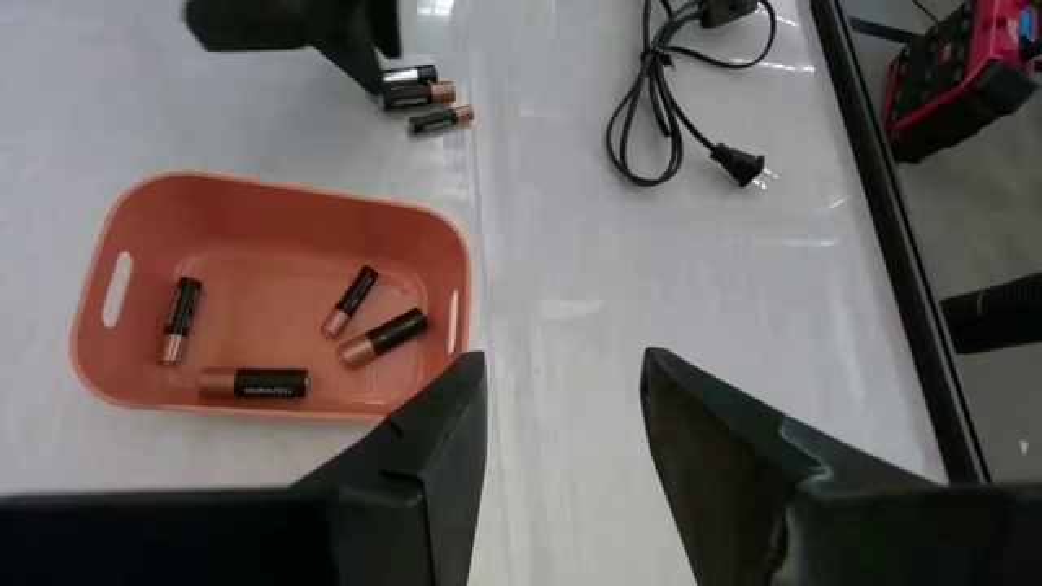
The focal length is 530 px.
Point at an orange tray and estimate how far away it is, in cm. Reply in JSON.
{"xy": [277, 243], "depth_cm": 27.9}
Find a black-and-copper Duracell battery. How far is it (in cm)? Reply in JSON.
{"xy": [345, 308], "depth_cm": 27.9}
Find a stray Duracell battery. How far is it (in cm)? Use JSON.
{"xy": [189, 287], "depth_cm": 26.0}
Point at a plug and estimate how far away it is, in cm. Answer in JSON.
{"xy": [739, 163], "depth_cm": 39.1}
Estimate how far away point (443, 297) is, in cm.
28.2
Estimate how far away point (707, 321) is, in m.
0.360
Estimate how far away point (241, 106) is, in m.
0.309
